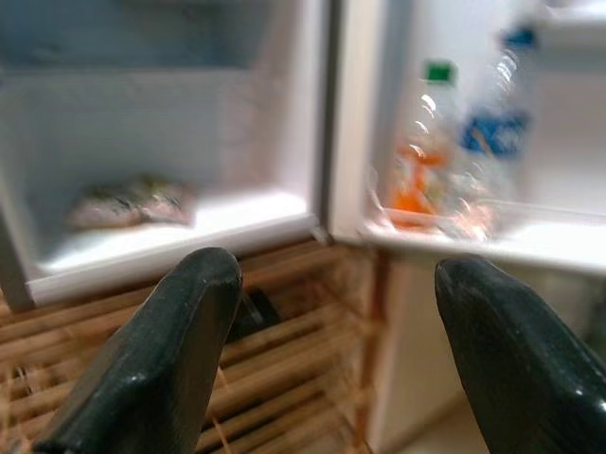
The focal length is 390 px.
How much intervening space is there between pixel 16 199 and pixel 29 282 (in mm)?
82

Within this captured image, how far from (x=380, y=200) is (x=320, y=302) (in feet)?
1.042

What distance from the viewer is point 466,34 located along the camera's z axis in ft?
1.165

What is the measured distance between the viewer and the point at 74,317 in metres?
0.397

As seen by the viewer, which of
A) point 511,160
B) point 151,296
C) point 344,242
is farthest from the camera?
point 344,242

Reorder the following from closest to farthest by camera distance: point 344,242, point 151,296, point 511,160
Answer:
point 151,296 → point 511,160 → point 344,242

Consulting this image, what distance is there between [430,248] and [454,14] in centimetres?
22.7

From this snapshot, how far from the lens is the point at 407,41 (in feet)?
1.242

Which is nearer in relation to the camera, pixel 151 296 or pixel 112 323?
pixel 151 296

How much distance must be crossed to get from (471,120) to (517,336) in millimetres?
342

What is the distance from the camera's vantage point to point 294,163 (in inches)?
22.08

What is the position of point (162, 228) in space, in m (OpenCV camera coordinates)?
(-0.176, 0.003, 0.474)

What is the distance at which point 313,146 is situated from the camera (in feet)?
1.661

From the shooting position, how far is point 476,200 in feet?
1.287

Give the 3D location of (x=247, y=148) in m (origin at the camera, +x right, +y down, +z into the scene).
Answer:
(-0.097, -0.129, 0.638)

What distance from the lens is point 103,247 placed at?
0.431m

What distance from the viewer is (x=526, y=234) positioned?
0.406 metres

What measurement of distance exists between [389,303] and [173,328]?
62.8 cm

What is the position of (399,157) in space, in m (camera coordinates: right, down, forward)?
(0.096, -0.071, 0.399)

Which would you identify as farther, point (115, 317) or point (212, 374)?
point (115, 317)

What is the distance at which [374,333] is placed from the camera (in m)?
0.703

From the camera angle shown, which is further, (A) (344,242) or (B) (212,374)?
(A) (344,242)
